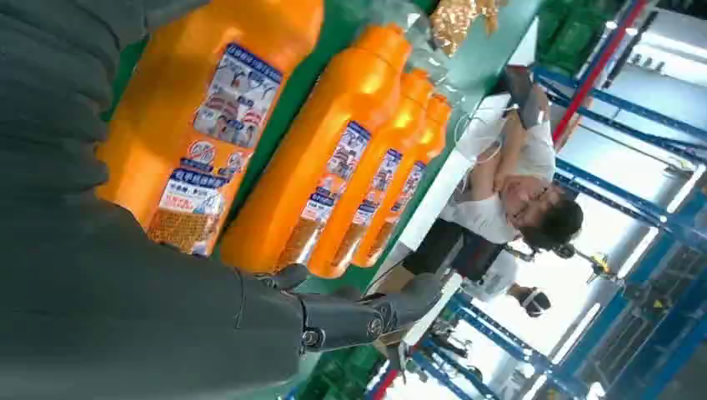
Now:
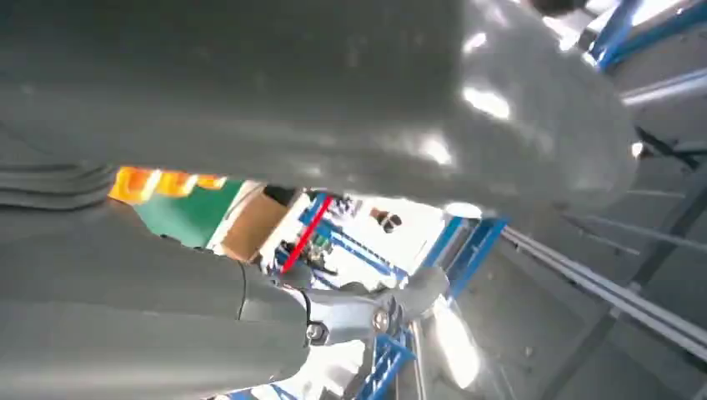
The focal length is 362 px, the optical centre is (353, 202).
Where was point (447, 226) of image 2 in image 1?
[604, 310]
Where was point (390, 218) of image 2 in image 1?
[534, 298]
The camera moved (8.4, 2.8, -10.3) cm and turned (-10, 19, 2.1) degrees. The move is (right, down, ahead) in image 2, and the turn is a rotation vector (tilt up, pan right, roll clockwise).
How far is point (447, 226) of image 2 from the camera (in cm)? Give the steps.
In image 1: (604, 310)
Lens distortion: small
Corrected for the turn = (604, 310) rotated by (10, -19, -2.1) degrees = (452, 227)
Disparity in x = 452 - 447 = 5 px, too small to triangulate
Depth by eye: about 542.1 cm
